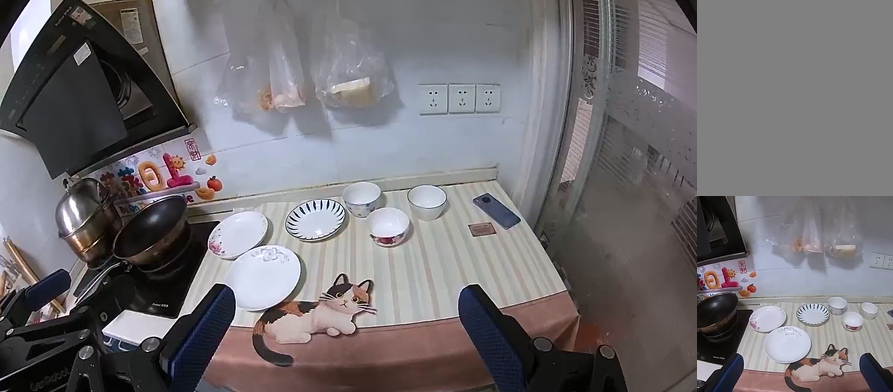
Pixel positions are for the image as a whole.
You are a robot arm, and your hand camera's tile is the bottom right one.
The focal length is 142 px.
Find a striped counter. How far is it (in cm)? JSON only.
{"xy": [881, 340], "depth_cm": 63.8}
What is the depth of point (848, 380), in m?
0.494
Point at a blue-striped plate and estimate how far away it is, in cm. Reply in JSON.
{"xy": [813, 314], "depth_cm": 81.5}
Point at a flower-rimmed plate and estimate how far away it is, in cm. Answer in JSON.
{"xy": [768, 318], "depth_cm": 79.5}
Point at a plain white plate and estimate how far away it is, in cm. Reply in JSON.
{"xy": [787, 344], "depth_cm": 65.2}
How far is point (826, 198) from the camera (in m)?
0.493
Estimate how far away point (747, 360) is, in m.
0.577
